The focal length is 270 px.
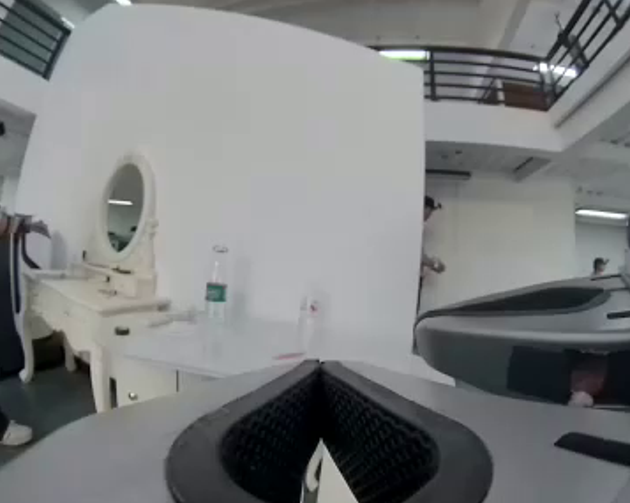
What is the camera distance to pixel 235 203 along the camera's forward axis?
4.169 feet

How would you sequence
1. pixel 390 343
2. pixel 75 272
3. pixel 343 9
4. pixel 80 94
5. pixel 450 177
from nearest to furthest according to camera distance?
pixel 390 343, pixel 75 272, pixel 80 94, pixel 450 177, pixel 343 9

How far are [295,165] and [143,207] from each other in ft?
3.020

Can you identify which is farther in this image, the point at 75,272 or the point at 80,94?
the point at 80,94

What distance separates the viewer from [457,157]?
2620mm

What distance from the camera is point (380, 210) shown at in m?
1.120

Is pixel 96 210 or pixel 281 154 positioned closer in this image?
pixel 281 154

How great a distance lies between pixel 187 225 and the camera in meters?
1.329

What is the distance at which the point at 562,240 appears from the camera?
8.979ft

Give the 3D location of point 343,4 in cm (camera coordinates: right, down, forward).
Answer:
(51.3, -441.7, 368.2)

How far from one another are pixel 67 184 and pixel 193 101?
1.273 m

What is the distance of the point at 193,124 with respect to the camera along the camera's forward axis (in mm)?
1353

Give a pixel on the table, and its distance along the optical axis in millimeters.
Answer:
(205, 352), 728 millimeters

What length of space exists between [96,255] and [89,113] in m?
1.194

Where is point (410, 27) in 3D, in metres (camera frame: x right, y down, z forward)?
(1.667, -3.867, 3.614)

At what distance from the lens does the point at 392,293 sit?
3.594ft

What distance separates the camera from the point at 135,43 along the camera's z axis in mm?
1543

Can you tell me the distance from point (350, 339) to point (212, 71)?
164.2 cm
